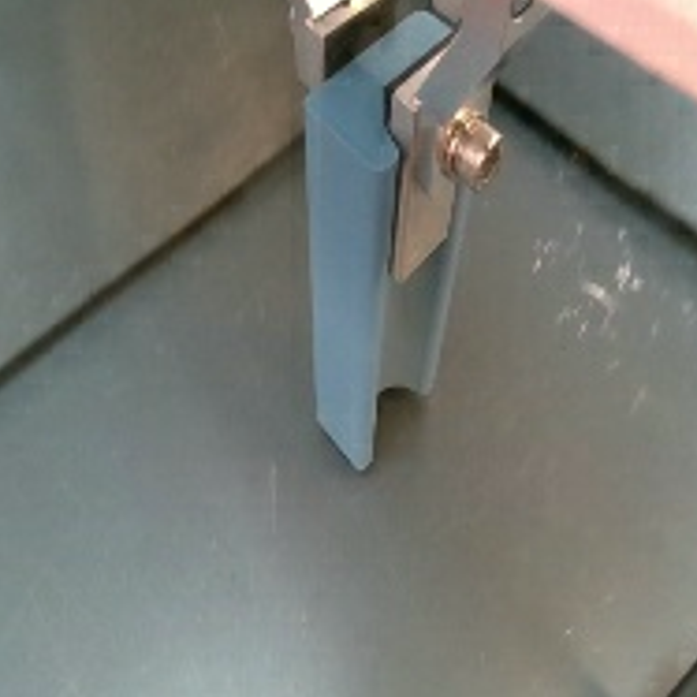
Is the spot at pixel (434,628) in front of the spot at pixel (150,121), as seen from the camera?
Yep

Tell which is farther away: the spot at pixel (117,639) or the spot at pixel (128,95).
The spot at pixel (128,95)

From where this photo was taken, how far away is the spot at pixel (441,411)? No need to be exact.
8 inches

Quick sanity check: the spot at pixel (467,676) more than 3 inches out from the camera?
Yep

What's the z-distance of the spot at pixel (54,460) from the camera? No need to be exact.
8 inches

